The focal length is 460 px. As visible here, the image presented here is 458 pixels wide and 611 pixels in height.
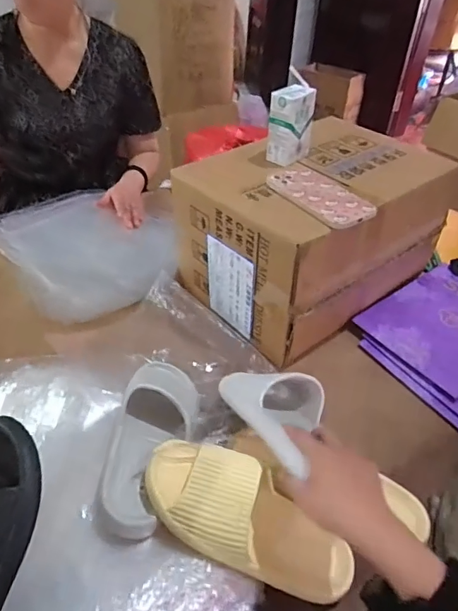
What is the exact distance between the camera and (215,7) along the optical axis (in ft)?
5.619

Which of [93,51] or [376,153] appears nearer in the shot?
[376,153]

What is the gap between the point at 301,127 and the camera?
0.704 meters

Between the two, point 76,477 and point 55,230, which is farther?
point 55,230

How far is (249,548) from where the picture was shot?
0.493 meters

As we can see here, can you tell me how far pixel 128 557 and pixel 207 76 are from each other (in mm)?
1803

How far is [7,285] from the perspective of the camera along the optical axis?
82.8 centimetres

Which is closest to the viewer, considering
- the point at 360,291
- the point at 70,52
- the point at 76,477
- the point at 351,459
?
the point at 351,459

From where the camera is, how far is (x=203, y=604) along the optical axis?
0.452m

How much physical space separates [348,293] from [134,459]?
1.304 ft

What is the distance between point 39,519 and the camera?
19.71 inches

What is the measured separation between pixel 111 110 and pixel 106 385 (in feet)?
2.356

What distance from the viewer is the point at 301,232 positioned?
0.600 meters

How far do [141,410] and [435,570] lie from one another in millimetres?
361

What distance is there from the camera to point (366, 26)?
247.7 centimetres

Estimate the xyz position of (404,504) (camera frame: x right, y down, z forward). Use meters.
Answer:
(0.214, 0.242, 0.560)

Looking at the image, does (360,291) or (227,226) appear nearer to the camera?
(227,226)

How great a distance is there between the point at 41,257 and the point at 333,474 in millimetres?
765

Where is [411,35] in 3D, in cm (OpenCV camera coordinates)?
(92.7, -137.0, 234.8)

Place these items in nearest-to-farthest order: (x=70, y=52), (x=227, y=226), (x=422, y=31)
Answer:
1. (x=227, y=226)
2. (x=70, y=52)
3. (x=422, y=31)

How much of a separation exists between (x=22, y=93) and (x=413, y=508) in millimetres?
1072

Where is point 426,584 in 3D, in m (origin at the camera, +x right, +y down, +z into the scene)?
(0.152, 0.215, 0.354)

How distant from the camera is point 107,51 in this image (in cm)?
103.7
